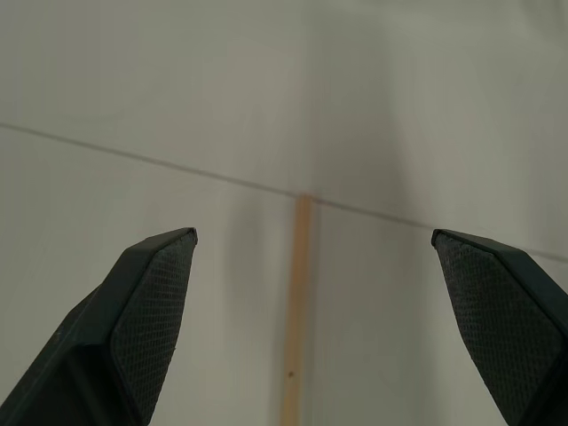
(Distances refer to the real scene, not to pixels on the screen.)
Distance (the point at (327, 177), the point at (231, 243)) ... 6 centimeters
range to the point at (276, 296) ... 16 centimeters
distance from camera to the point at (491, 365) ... 8 centimeters
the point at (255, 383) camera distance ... 15 centimeters
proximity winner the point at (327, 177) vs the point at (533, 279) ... the point at (533, 279)
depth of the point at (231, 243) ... 17 centimeters
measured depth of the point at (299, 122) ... 20 centimeters
